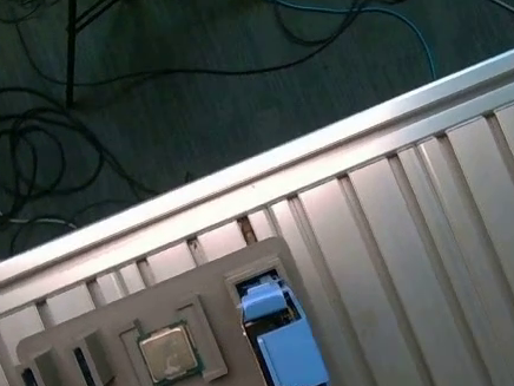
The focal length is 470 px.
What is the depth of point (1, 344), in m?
0.34
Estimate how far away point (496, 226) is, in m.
0.34
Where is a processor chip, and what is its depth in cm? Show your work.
Location: (166, 349)
Endpoints: (159, 329), (178, 379)
Apparent span = √((178 − 159)² + (379 − 329)²) = 53 px
Physical span ≈ 3.7 cm
Distance from the camera = focal length × physical span ÷ apparent span = 470 × 3.7 ÷ 53 = 32.8 cm
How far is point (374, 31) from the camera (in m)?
1.20
